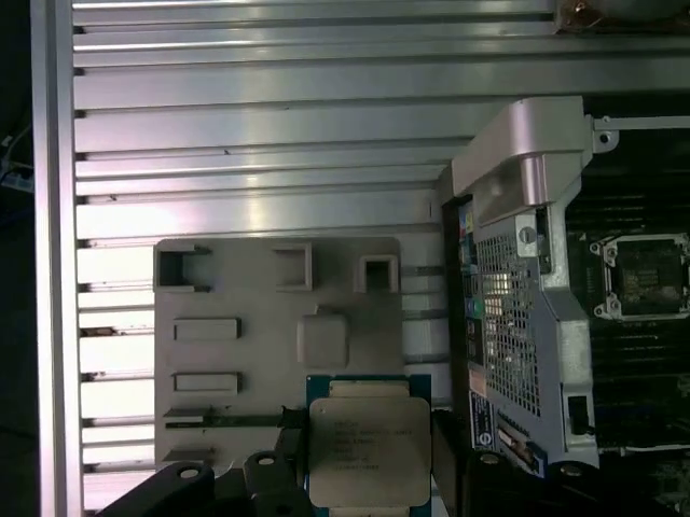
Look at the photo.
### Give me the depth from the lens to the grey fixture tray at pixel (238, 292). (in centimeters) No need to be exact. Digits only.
38

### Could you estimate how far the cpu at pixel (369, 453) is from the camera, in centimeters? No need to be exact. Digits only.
15

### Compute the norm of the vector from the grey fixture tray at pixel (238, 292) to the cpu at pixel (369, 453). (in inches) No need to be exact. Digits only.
10

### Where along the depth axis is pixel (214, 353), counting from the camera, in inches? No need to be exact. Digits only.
15

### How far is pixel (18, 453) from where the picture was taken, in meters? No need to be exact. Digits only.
1.16

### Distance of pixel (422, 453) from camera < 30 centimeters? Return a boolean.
True

